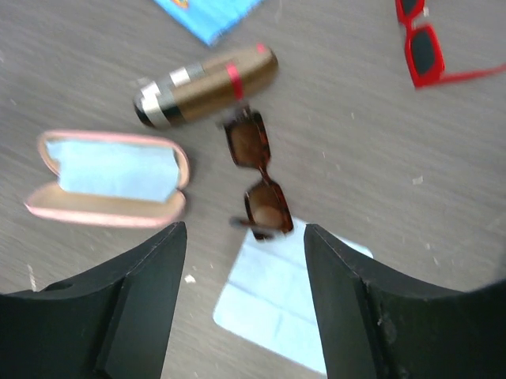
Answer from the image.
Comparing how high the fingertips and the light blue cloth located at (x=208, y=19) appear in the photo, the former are lower.
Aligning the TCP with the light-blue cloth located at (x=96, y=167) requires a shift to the left.
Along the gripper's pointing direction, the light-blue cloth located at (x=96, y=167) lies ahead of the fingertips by 15.7 cm.
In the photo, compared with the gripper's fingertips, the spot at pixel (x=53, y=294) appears lower.
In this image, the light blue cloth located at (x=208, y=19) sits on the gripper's left.
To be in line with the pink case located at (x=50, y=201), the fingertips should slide 20.3 cm left.
